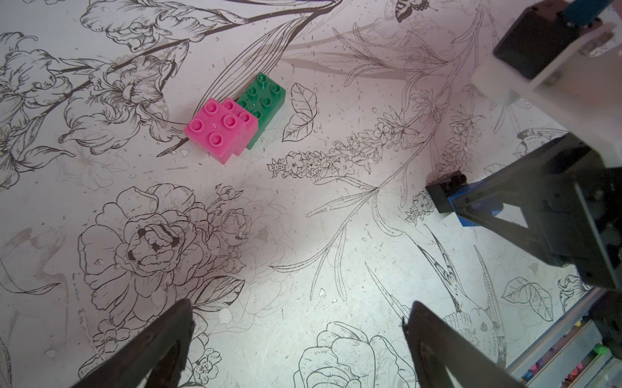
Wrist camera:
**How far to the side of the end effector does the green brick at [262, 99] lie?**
Close to 3.6 cm to the left.

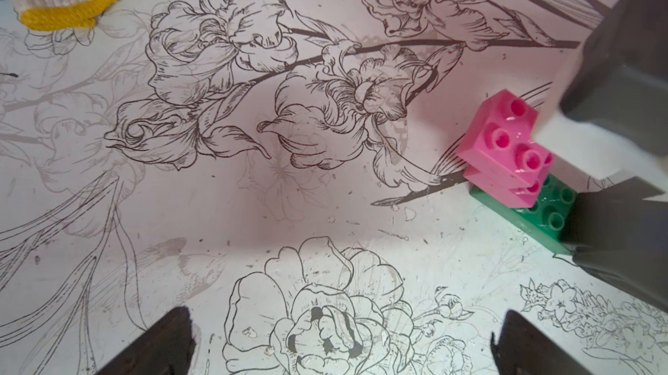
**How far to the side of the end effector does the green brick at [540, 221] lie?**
Close to 11.0 cm to the right.

